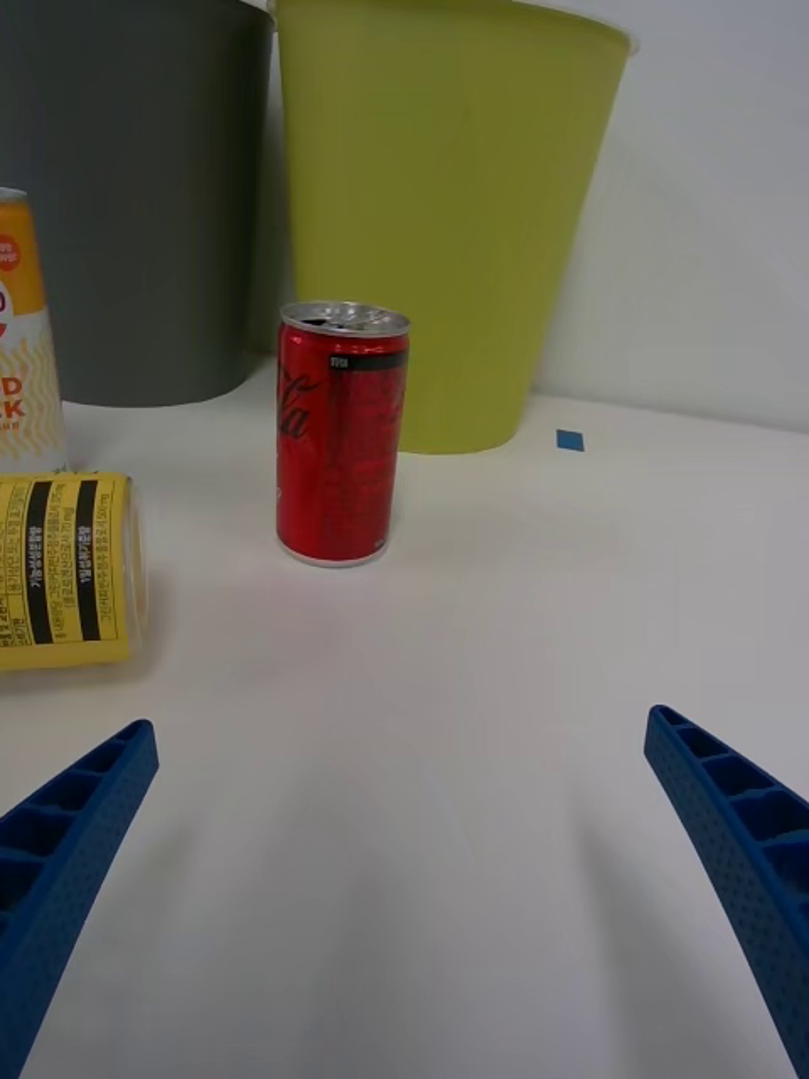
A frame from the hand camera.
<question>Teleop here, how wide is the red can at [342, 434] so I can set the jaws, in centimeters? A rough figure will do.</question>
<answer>Just about 5 cm.</answer>
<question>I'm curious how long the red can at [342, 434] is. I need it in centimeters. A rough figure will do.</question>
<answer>Roughly 11 cm.</answer>
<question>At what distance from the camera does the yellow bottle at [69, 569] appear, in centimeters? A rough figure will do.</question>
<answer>Depth: 19 cm.</answer>
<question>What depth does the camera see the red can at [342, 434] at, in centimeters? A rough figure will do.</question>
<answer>The red can at [342, 434] sits about 26 cm away.</answer>
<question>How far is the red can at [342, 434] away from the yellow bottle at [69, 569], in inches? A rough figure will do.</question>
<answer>Approximately 4 in.</answer>
